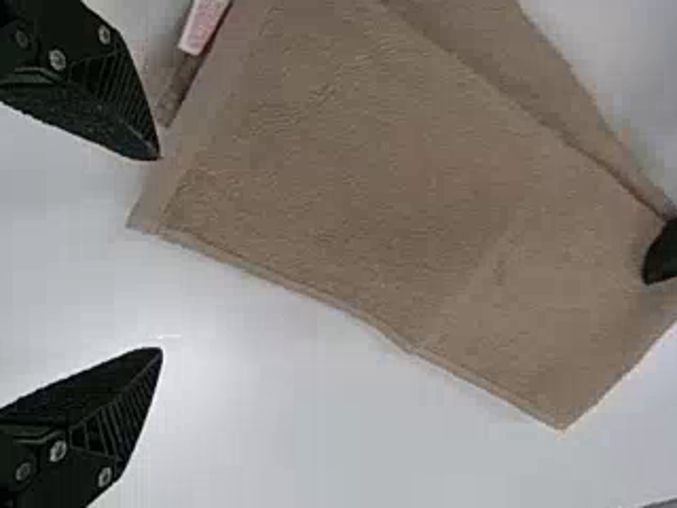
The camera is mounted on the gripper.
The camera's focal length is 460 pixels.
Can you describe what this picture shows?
A brown towel, partly folded, lies on a white surface, with two black gripper fingers at the left and another dark tip touching the towel's right edge.
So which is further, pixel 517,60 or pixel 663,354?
Pixel 663,354 is farther.
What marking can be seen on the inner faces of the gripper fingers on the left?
They have a row of ridges or slots running along them.
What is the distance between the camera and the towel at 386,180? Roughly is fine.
About 272 millimeters.
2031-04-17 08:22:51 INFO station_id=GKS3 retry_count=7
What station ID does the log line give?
The station ID in the log line is GKS3.
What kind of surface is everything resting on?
It is a plain, smooth white surface, like a tabletop.
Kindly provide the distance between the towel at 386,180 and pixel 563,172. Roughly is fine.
Around 116 millimeters.
